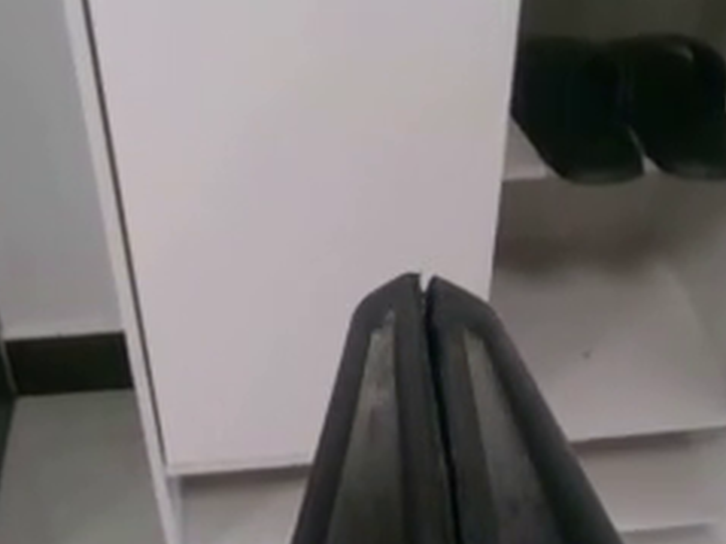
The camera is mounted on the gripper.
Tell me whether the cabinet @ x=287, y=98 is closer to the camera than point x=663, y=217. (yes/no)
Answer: Yes
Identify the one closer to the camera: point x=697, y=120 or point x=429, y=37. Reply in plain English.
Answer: Point x=429, y=37 is in front.
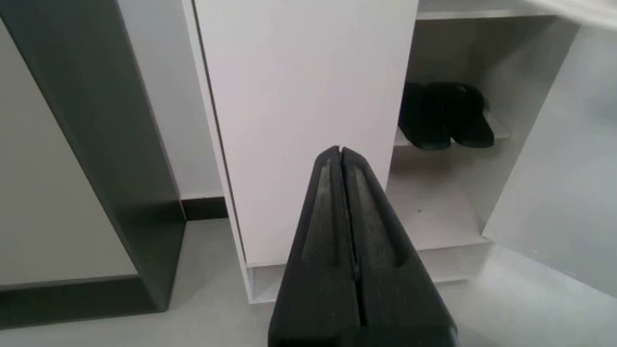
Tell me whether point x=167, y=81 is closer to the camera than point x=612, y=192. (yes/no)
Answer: No
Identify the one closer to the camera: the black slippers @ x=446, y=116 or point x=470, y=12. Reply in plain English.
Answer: Point x=470, y=12 is in front.
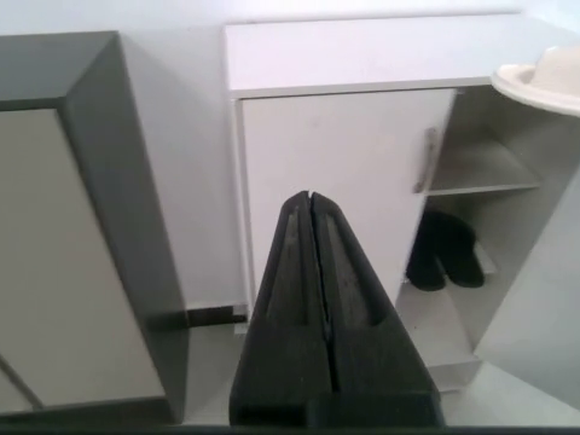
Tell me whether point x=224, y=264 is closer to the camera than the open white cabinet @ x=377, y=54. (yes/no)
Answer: No
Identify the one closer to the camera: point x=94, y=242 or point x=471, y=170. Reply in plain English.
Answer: Point x=94, y=242 is in front.
